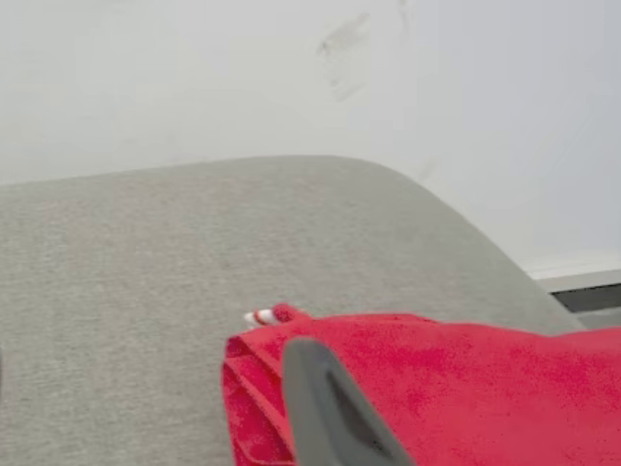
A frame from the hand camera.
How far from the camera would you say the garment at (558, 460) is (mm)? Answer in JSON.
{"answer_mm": 259}
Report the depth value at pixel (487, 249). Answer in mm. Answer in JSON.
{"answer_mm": 451}
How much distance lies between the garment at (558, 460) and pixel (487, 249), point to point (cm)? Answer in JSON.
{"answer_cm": 20.5}
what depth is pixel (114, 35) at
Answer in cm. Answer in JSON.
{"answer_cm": 59.6}
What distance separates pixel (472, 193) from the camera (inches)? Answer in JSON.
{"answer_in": 32.3}
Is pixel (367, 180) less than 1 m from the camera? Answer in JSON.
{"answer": true}
